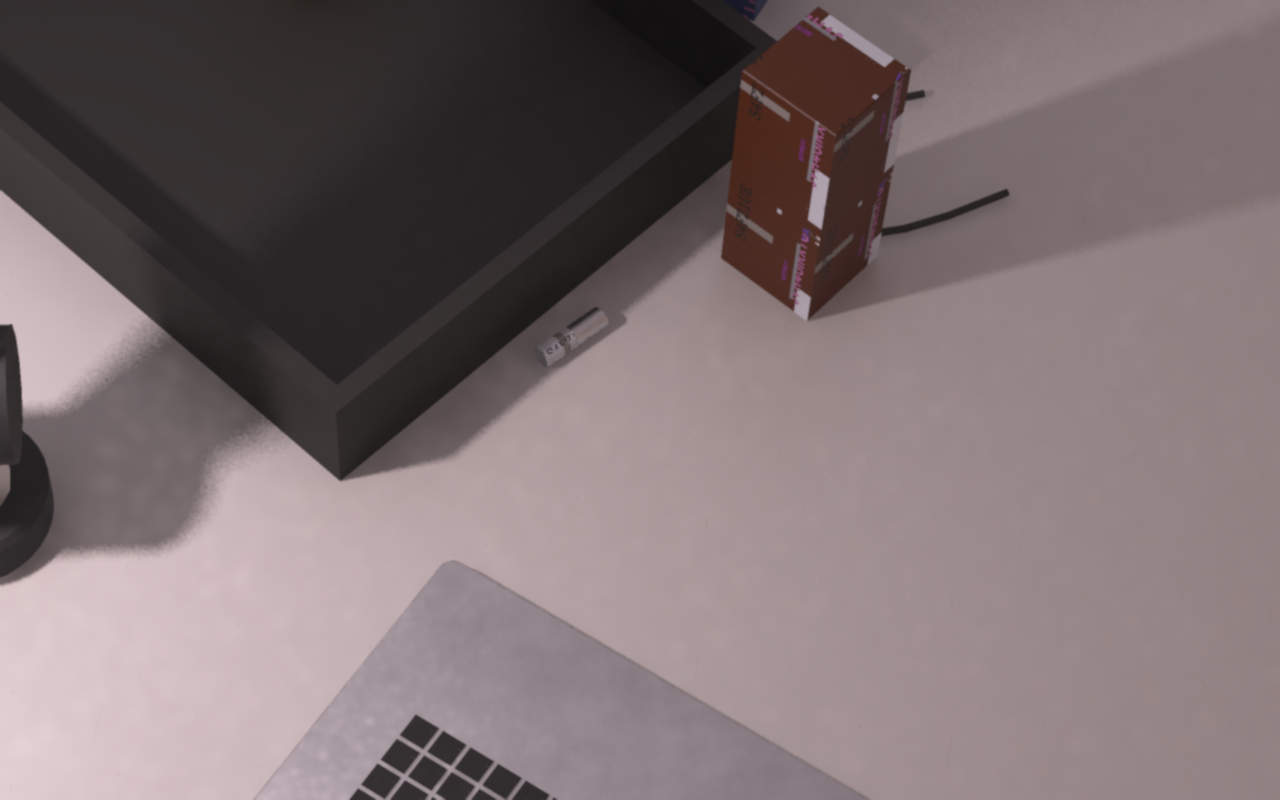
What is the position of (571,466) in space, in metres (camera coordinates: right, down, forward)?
(-0.042, 0.041, 1.896)

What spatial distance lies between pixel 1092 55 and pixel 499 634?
0.611 metres

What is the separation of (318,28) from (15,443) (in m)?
0.449

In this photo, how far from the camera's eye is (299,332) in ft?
6.360

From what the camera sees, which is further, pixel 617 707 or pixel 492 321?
pixel 492 321

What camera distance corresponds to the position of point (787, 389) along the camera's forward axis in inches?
76.20

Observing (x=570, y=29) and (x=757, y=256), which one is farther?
(x=570, y=29)

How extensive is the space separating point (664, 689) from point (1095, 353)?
1.234 ft

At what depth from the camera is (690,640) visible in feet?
6.006

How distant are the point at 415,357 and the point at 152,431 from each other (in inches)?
6.87

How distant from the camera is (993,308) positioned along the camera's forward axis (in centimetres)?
197.8

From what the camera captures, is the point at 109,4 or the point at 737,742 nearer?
the point at 737,742

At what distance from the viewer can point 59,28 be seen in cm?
206.8

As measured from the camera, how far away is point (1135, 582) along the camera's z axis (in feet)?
6.128

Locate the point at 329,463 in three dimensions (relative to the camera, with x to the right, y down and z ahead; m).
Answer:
(-0.188, 0.038, 1.876)

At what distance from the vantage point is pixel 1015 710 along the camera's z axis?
181.5cm

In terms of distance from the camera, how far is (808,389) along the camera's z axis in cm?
193.6

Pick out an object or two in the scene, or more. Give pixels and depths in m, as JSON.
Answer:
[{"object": "box", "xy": [813, 161], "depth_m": 1.844}]
